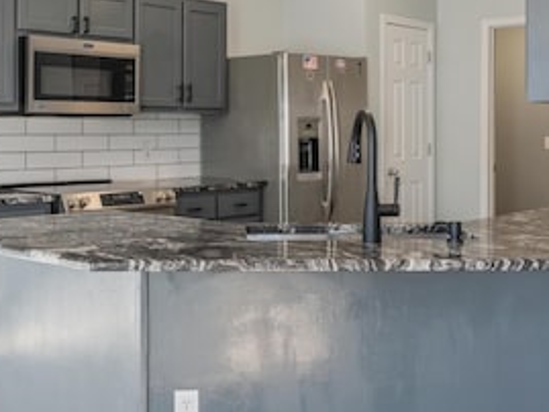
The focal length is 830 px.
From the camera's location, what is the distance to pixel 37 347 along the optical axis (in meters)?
2.73

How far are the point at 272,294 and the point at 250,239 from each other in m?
0.20

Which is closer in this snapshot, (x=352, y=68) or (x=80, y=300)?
(x=80, y=300)

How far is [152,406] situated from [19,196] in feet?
6.66

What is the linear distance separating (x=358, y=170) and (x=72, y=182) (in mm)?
1893

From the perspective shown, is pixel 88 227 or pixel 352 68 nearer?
pixel 88 227

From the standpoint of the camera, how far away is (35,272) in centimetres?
270

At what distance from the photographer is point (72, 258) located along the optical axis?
2.19 meters

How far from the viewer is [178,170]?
5643 millimetres

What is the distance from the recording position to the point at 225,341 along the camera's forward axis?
7.96 feet

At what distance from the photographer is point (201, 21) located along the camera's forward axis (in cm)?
529

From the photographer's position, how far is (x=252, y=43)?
5.92 meters

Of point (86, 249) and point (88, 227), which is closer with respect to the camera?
point (86, 249)

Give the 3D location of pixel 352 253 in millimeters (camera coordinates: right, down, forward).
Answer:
(207, 126, 2256)

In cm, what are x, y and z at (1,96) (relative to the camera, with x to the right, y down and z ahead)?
(-140, -56, 423)

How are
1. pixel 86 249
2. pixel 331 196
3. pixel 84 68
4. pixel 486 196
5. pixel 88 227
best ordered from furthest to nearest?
1. pixel 486 196
2. pixel 331 196
3. pixel 84 68
4. pixel 88 227
5. pixel 86 249

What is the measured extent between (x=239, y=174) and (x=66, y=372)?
295 centimetres

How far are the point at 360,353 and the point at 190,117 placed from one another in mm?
3485

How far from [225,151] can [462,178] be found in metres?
2.08

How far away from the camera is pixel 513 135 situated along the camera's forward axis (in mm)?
7901

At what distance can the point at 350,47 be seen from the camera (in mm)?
5806

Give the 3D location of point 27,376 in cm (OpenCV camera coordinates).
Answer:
(-81, 55, 278)

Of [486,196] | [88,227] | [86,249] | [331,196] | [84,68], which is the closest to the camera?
[86,249]
